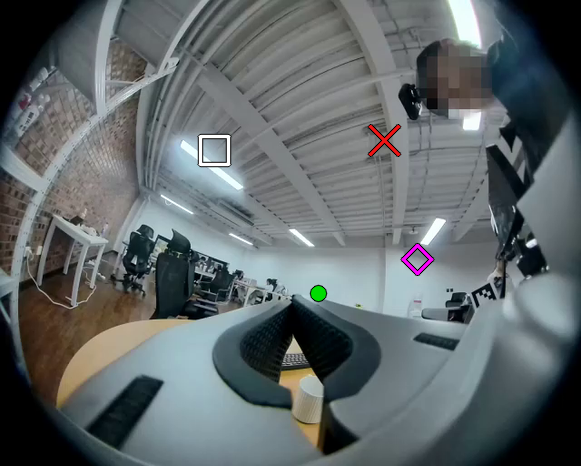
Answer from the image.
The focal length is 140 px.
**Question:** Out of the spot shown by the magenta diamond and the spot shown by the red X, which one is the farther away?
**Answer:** the spot shown by the magenta diamond

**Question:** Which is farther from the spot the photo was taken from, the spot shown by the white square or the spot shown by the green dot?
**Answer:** the spot shown by the green dot

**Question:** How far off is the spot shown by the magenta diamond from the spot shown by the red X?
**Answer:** 10.5 feet

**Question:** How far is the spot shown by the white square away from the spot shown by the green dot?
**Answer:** 14.4 feet

